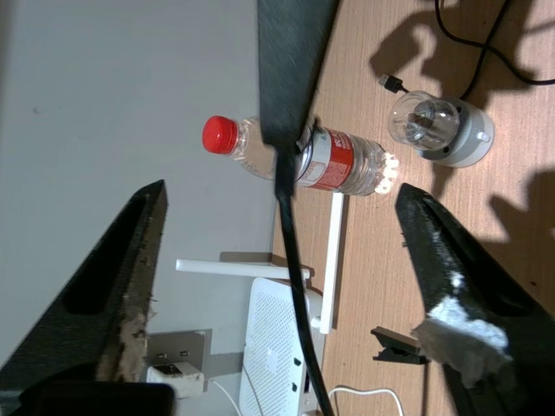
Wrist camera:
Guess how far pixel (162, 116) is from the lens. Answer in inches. 20.2 inches.
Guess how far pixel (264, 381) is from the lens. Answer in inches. 23.0 inches.
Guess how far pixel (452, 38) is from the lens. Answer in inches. 17.3 inches.
